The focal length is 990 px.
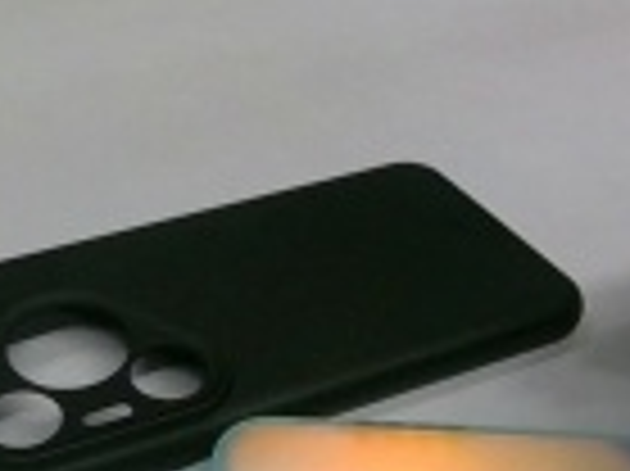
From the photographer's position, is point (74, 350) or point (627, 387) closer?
point (74, 350)

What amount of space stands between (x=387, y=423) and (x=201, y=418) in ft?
0.13

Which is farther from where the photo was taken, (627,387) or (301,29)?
(301,29)

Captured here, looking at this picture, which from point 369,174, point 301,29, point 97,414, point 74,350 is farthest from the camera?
point 301,29

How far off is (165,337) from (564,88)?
0.694 ft

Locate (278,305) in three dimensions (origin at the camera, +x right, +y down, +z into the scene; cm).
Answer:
(-1.0, 1.8, 25.0)

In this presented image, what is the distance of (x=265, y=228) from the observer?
276 millimetres

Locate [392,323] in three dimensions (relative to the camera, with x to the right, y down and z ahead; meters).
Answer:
(0.018, 0.022, 0.251)

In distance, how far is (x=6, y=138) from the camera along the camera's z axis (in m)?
0.32

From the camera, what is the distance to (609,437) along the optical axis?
0.23 m

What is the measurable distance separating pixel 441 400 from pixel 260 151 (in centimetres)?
11.6

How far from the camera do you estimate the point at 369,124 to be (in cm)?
34.9

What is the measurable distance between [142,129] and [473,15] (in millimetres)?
167

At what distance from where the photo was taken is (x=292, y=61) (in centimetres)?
38.2

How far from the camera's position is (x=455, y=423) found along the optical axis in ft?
0.79

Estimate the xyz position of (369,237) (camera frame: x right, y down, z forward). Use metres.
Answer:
(0.013, 0.001, 0.278)

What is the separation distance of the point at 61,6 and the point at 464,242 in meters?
0.21

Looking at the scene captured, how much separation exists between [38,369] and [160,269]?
1.72 inches

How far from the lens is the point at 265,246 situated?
270 mm

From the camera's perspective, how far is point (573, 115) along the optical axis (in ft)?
1.21

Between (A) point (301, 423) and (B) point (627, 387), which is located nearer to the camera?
(A) point (301, 423)

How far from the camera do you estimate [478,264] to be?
275 mm

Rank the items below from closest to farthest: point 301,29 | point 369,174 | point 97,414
1. point 97,414
2. point 369,174
3. point 301,29
